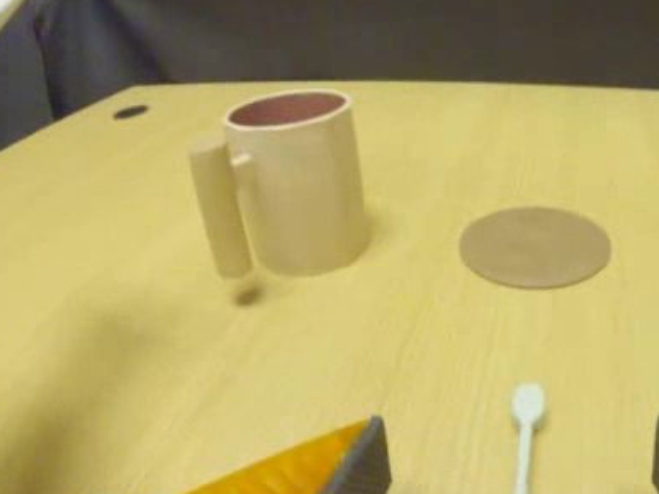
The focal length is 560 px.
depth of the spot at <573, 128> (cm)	46.9
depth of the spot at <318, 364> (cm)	26.2
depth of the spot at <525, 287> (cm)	27.9
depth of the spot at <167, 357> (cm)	28.6
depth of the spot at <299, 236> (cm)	31.6
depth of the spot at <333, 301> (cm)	30.4
